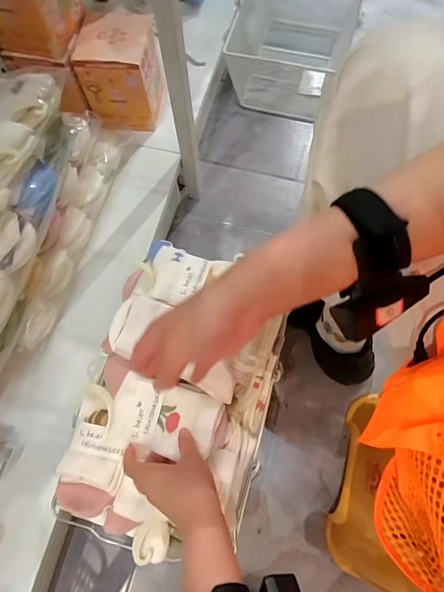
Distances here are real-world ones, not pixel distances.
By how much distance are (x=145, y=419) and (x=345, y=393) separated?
0.38 meters

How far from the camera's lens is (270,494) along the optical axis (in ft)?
1.99

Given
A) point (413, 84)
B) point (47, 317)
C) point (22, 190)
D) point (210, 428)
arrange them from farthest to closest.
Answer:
point (47, 317) → point (22, 190) → point (210, 428) → point (413, 84)

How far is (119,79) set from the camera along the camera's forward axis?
0.60m

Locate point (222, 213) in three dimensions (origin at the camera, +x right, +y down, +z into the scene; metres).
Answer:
(0.001, -0.174, 0.777)

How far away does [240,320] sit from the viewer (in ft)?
0.82

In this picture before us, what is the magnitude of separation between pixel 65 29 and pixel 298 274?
1.934ft

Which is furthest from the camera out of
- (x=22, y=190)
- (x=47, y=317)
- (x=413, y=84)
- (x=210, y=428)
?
(x=47, y=317)

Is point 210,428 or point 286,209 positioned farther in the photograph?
point 286,209

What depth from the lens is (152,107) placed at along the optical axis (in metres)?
0.66

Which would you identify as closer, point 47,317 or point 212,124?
point 47,317

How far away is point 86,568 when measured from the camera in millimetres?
578

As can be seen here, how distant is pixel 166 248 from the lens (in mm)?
490

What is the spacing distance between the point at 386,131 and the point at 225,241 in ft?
1.58

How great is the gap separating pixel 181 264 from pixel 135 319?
92 millimetres

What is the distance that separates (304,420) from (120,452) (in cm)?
33.1

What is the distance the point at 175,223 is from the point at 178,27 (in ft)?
1.18

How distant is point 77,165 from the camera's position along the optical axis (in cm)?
58.9

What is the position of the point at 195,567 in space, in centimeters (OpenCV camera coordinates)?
(-2.0, 20.2, 27.6)

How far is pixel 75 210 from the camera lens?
1.942ft

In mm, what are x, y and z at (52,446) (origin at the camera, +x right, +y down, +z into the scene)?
(-244, 216, 526)

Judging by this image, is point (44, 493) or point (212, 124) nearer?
point (44, 493)

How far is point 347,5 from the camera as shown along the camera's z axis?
102.0cm
